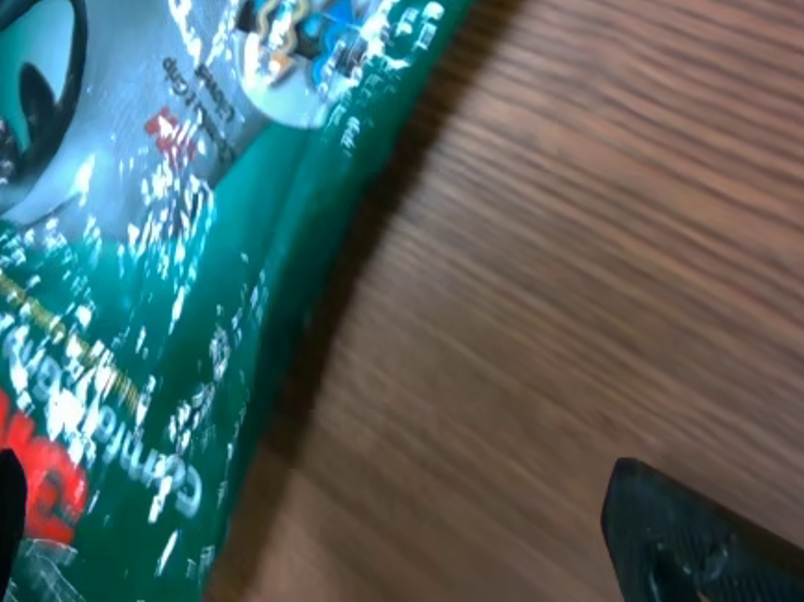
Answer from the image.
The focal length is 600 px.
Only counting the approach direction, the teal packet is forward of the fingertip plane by 5.4 centimeters.
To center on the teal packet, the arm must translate left.
